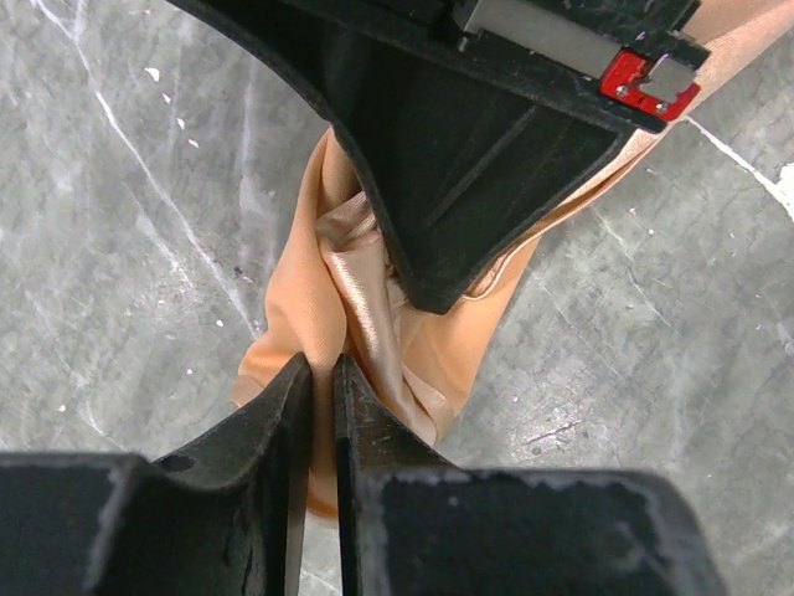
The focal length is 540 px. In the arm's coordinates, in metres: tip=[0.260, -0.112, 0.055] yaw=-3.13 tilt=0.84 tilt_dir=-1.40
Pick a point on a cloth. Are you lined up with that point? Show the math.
Cloth: at (338, 307)
Going straight down, the gripper lands at: (352, 342)
Offset right in the image ≈ 0.004 m
Offset up in the image ≈ 0.016 m
Image right, in the arm's axes = (cos(yaw), sin(yaw)) = (cos(-3.13), sin(-3.13)) = (-1.000, -0.012)
Image up, in the arm's axes = (-sin(yaw), cos(yaw)) = (0.012, -1.000)
Move = offset right × image right + offset up × image up = 0.004 × (-1.000, -0.012) + 0.016 × (0.012, -1.000) = (-0.004, -0.016) m
New position = tip + move = (0.260, -0.112) + (-0.004, -0.016) = (0.256, -0.128) m
Distance to move = √((-0.004)² + (-0.016)²) = 0.016 m
Lined up (within 0.02 m)? 0.016 < 0.02, so yes
